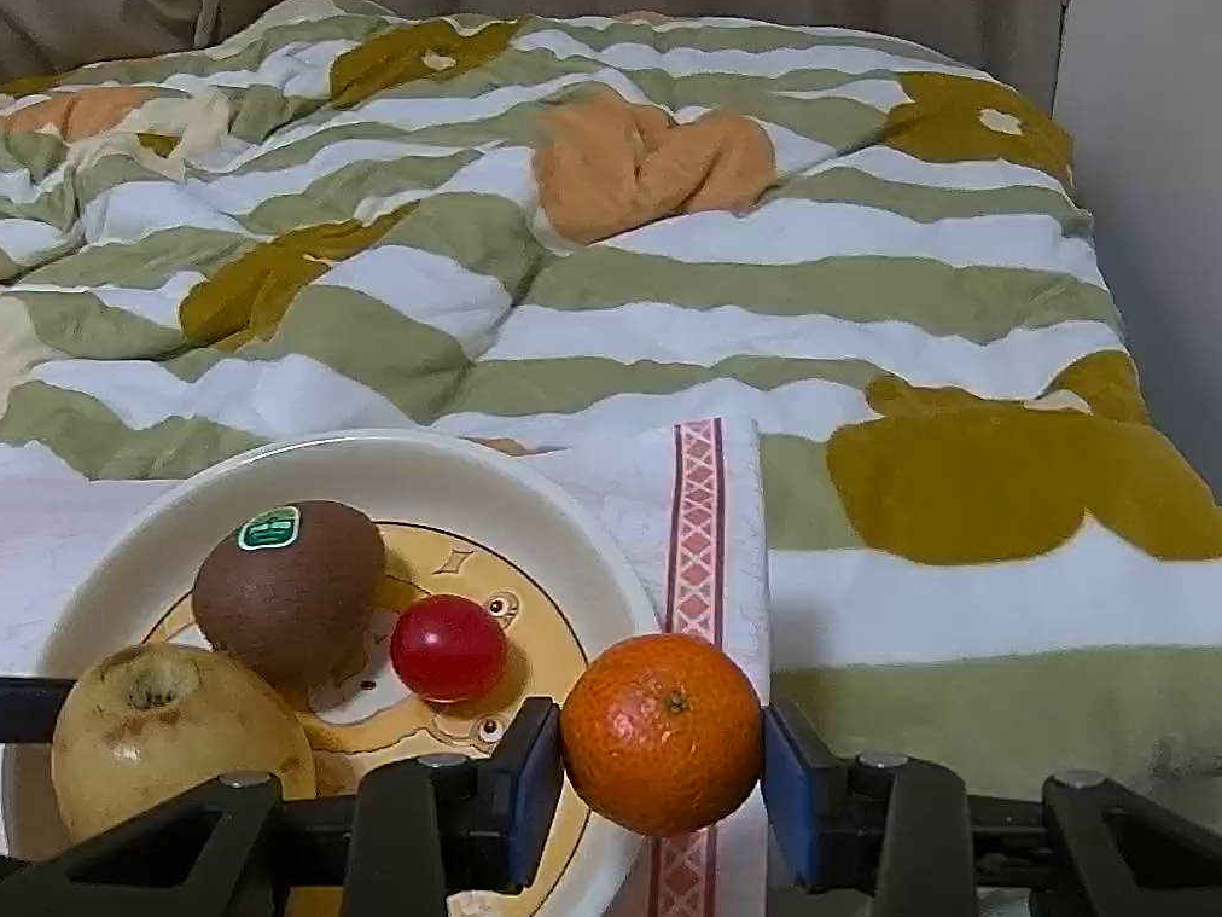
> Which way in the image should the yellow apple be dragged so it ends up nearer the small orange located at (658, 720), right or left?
right
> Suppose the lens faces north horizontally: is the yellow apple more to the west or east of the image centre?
west
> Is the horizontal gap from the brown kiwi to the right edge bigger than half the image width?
yes
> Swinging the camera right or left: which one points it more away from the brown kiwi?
right
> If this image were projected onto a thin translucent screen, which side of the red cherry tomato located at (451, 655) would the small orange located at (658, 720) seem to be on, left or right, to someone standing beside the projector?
right
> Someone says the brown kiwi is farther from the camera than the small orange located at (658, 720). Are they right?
yes
